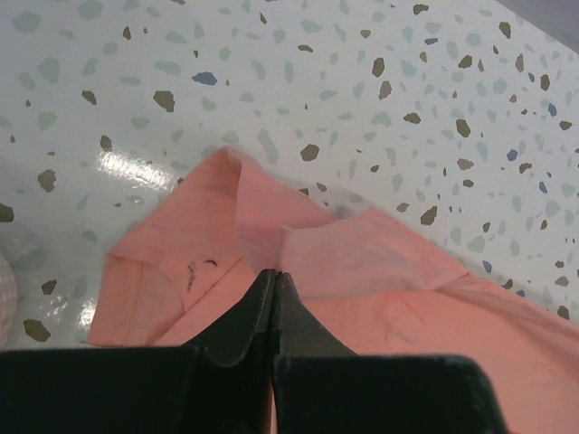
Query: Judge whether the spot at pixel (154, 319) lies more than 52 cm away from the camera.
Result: no
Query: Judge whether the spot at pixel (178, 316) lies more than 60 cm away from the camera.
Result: no
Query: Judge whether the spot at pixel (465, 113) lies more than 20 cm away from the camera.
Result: yes
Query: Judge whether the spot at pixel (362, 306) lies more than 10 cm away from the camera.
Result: yes
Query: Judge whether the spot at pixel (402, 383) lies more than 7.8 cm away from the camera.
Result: no
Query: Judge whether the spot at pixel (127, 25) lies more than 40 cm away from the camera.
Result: no
